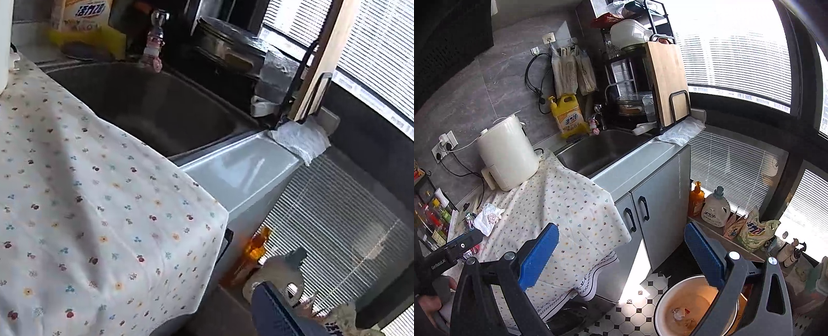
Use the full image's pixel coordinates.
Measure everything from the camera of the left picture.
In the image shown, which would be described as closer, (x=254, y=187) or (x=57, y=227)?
(x=57, y=227)

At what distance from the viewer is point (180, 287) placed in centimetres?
40.5

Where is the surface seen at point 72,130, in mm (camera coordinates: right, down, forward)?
(-167, -49, 399)

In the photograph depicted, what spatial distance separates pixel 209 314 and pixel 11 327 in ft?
3.19

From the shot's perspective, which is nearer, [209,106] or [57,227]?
[57,227]

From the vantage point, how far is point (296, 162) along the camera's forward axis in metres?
0.62

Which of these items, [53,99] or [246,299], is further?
[246,299]

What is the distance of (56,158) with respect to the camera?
35.8cm

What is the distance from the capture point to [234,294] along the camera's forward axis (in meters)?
1.01

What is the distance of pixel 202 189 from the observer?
0.42m

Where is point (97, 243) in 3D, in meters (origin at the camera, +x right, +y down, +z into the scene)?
(-0.098, 0.069, 0.291)

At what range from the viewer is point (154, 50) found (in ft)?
2.02

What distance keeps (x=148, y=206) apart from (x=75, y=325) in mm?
156

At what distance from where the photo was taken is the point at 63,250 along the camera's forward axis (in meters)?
0.28

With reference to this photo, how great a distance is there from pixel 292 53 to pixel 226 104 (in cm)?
33.3

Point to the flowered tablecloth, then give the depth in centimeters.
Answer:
(33, 192), 31.6 centimeters

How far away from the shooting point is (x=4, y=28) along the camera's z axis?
0.37m

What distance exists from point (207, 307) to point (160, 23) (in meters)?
0.88
